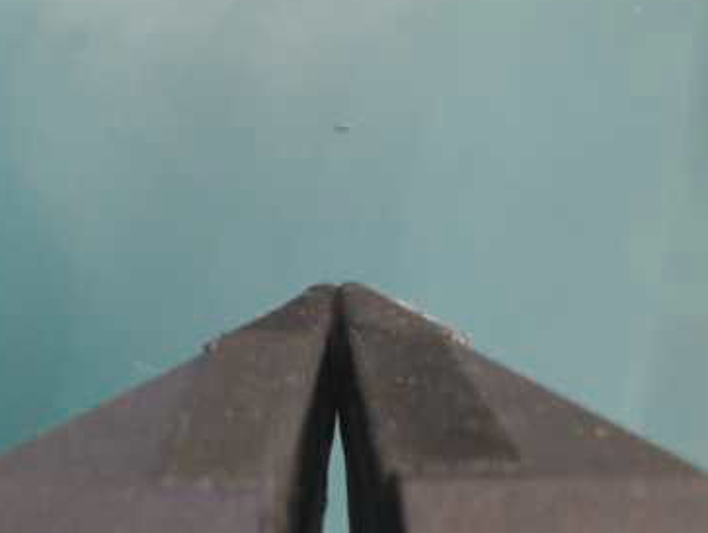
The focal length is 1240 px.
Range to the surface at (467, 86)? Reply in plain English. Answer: About 26.7cm from the camera.
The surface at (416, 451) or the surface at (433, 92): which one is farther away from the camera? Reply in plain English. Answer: Looks like the surface at (433, 92).
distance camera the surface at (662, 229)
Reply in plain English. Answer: That's 25.8cm.
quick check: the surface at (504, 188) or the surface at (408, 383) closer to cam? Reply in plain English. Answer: The surface at (408, 383).
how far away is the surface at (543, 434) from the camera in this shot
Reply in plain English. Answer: Somewhere near 9.0cm.
